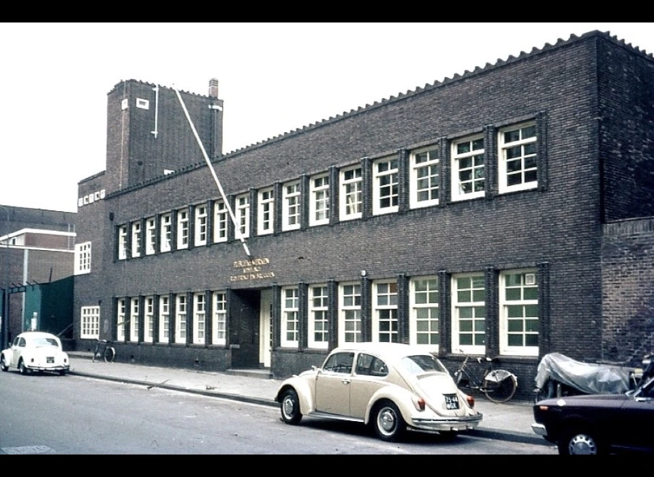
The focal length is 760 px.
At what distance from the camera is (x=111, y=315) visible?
37.0 meters

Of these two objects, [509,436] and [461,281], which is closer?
[509,436]

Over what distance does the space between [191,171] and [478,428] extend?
20260 millimetres

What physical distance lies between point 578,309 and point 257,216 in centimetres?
1353

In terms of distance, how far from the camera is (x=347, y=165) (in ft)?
76.4

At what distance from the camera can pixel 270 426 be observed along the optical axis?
47.1ft

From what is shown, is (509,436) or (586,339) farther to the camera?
(586,339)

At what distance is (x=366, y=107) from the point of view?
894 inches

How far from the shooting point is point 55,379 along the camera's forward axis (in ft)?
86.3

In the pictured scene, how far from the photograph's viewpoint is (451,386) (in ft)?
43.0

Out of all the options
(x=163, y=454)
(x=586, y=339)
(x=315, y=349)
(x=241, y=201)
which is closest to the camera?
(x=163, y=454)

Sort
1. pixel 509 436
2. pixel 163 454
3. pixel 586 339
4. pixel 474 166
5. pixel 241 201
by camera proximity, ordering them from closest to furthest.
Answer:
pixel 163 454 < pixel 509 436 < pixel 586 339 < pixel 474 166 < pixel 241 201

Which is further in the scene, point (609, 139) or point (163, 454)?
point (609, 139)

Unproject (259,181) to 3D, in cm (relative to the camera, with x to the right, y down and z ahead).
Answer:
(-239, -203, 2714)

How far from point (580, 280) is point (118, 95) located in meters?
29.1

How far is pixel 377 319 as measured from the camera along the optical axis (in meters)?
22.1

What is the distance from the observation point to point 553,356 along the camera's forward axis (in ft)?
51.8

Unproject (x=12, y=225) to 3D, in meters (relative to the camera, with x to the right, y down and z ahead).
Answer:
(-31.06, -1.25, 75.25)

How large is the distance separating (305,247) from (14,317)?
40942mm

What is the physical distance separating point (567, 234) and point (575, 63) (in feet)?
12.8

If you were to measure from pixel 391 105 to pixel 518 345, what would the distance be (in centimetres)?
787

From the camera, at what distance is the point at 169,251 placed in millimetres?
32531

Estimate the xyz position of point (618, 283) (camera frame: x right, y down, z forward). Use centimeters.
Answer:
(611, 95, 1598)
